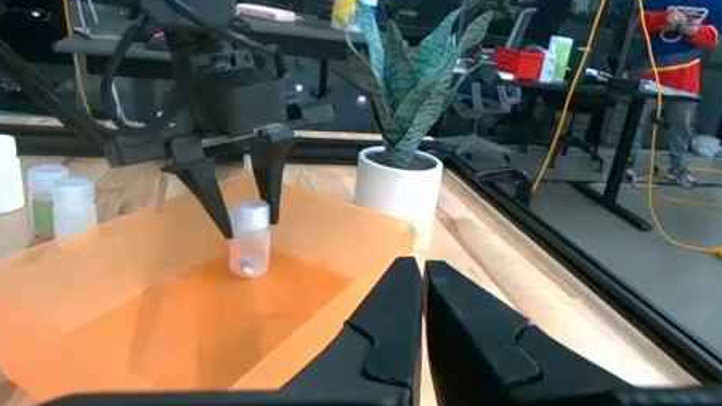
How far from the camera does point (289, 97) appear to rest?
0.426 meters

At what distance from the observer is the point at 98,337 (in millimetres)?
360

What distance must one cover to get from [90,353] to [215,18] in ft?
0.703

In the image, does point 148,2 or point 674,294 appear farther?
point 674,294

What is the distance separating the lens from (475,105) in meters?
3.194

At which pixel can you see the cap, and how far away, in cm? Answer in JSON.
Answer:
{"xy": [251, 220], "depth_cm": 43.2}

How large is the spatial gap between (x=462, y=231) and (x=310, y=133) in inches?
14.15

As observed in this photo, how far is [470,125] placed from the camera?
3.497 meters

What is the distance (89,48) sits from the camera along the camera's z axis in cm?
124.7

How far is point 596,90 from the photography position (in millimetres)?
2791

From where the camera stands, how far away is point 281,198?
1.603ft

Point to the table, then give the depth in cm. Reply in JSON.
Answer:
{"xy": [562, 376], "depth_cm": 5.9}

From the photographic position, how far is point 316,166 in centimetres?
75.1

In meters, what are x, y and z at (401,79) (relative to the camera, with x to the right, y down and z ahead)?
(0.044, -0.131, 0.546)

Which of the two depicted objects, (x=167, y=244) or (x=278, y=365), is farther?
(x=167, y=244)

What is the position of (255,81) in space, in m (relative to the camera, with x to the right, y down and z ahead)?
(-0.074, -0.086, 0.366)

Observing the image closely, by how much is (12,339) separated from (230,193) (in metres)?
0.216

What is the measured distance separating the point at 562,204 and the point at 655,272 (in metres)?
0.818
